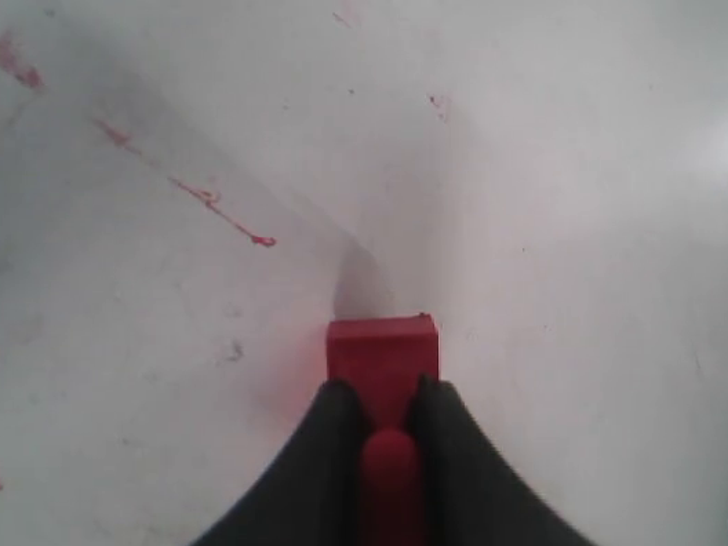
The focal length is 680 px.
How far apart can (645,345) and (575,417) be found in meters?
0.053

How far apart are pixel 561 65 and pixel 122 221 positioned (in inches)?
5.73

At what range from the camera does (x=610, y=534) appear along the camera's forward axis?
0.772ft

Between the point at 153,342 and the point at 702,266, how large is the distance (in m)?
0.246

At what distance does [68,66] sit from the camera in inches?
4.11

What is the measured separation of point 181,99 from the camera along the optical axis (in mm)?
118

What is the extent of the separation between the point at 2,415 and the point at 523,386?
13.6 cm

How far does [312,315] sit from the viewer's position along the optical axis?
0.139 metres

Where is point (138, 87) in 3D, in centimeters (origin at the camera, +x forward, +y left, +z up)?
(11.2, 3.7, 3.1)

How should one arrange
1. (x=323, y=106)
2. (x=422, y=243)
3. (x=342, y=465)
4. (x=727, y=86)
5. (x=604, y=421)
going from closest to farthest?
(x=342, y=465), (x=323, y=106), (x=422, y=243), (x=604, y=421), (x=727, y=86)

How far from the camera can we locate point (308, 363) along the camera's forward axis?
14.0 cm

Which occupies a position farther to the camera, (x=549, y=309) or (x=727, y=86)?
(x=727, y=86)

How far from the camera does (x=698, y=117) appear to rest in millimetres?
276

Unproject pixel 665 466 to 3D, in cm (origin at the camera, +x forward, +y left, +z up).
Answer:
(26.6, -11.7, -7.5)

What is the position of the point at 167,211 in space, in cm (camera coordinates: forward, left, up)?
(11.6, 3.4, 1.1)

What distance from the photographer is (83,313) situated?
0.353ft

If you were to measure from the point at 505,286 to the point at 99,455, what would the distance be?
114mm

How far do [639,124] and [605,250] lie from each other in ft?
0.165

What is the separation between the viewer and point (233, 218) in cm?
12.6

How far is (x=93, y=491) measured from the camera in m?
0.110

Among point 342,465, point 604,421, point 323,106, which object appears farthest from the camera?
point 604,421

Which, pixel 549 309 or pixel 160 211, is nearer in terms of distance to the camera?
pixel 160 211

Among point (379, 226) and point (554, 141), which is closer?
point (379, 226)
